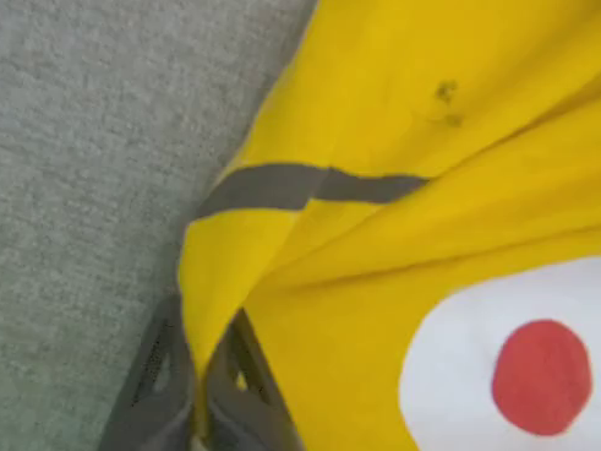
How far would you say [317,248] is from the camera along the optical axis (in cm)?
9.8

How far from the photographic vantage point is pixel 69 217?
0.290 feet

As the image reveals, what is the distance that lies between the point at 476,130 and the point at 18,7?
0.075 m

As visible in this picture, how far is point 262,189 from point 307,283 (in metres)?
0.020

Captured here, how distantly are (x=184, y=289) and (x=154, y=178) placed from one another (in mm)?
19

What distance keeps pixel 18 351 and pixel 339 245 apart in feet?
0.178

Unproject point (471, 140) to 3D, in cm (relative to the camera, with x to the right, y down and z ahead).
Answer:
(2.7, -1.4, 10.4)

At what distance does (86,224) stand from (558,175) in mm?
81

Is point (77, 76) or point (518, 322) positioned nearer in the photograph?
point (77, 76)

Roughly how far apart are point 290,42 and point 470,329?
6.0 centimetres

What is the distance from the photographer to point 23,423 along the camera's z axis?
0.284 feet

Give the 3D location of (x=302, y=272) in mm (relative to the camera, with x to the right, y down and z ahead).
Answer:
(0, 8, 99)

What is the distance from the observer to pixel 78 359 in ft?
0.291

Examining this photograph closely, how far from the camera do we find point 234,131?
98mm

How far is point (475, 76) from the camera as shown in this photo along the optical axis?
0.356ft

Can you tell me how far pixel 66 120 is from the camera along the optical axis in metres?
0.089

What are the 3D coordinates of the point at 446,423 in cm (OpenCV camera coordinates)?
(2.6, 3.6, 11.2)

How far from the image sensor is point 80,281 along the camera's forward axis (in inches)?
3.49

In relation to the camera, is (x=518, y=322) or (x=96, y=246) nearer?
(x=96, y=246)

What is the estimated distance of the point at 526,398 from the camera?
0.382ft
